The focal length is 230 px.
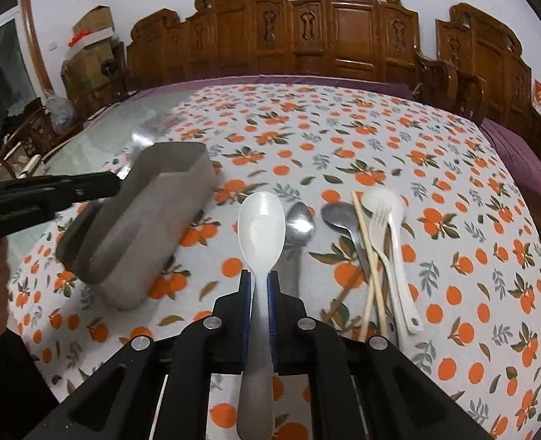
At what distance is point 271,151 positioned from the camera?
0.336 meters

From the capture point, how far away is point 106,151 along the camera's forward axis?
454mm

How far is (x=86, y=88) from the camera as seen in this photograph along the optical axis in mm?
1203

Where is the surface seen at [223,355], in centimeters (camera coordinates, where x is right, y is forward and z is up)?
(-1.5, 6.7, -4.5)

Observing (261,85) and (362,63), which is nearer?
(261,85)

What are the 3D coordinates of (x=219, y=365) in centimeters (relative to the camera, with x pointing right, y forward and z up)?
(-1.6, 6.5, -4.9)

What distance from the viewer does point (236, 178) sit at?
0.978 feet

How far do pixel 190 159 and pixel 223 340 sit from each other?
0.271 meters

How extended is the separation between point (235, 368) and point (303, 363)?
0.023 m

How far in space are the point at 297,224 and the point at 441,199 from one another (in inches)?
7.94

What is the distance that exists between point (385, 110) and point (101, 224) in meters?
0.566

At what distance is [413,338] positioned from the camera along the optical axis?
14.5 centimetres

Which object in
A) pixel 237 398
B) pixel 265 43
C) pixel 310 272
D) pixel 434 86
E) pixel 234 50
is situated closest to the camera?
pixel 237 398

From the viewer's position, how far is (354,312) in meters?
0.169

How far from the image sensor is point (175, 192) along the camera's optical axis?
213 mm

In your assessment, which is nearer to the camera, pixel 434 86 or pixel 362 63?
pixel 434 86

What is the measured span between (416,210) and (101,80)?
215.6 centimetres

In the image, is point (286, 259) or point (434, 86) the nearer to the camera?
point (286, 259)

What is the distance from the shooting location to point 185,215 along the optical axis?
0.236 m

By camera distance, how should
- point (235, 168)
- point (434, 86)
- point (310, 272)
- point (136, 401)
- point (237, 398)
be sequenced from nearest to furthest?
point (136, 401) → point (237, 398) → point (310, 272) → point (235, 168) → point (434, 86)

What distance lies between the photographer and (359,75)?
959 mm

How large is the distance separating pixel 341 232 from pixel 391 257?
0.189 ft

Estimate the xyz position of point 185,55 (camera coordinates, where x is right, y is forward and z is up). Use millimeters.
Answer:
(-564, 1205, 1126)
